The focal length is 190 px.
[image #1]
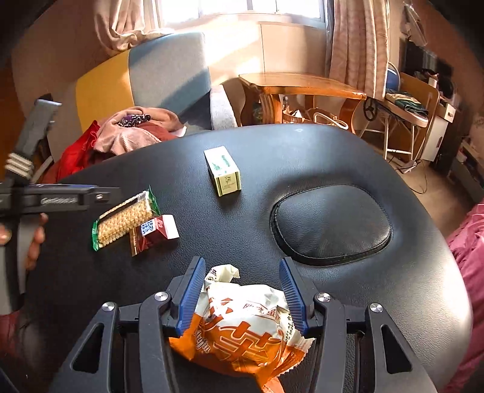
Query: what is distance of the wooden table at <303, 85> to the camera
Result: 59.6 cm
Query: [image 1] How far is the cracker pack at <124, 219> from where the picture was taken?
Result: 19.8 cm
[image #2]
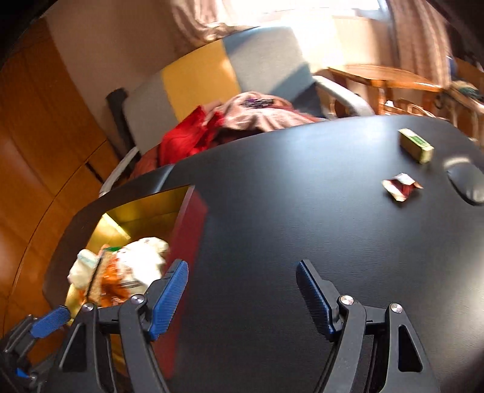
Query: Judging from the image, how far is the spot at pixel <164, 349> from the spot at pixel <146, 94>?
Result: 119.0 cm
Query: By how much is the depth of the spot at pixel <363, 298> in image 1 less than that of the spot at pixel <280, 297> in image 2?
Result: 4.4 cm
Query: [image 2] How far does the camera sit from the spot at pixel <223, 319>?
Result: 18.0 cm
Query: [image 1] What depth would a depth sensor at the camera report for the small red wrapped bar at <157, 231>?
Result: 18.4 cm
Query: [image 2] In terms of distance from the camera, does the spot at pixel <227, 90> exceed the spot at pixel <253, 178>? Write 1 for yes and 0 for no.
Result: 1
